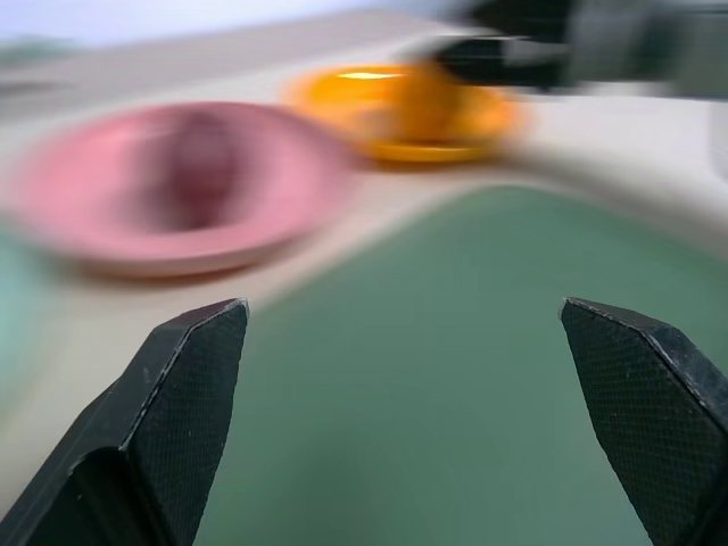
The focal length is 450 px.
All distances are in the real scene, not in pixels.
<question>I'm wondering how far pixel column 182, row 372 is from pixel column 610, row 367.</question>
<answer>It comes to 74 mm.</answer>
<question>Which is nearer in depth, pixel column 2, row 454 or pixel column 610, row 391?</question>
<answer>The nearer one is pixel column 610, row 391.</answer>
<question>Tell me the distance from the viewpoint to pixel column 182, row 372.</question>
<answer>Roughly 69 mm.</answer>
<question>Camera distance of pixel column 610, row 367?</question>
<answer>That's 82 mm.</answer>
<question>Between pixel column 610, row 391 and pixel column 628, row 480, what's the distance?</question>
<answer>Roughly 15 mm.</answer>
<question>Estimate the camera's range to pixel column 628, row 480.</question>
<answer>It's 76 mm away.</answer>
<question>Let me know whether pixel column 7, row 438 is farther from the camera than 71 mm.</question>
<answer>yes</answer>
